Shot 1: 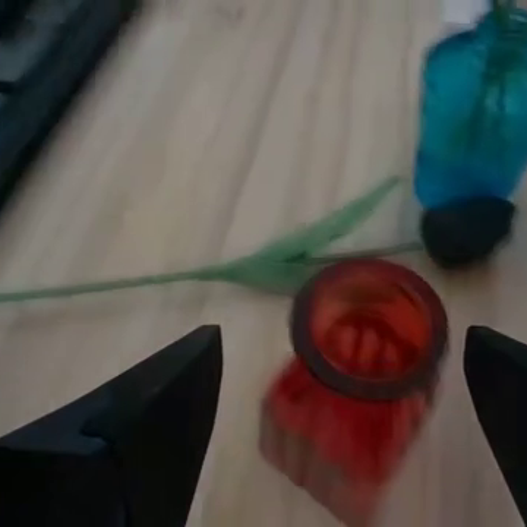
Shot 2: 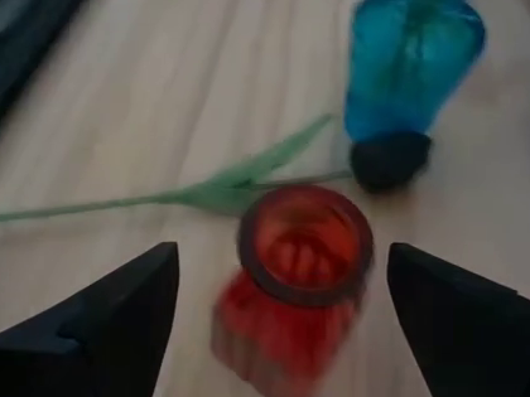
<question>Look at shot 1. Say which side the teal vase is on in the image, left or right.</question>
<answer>right</answer>
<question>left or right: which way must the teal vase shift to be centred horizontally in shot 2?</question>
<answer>left</answer>
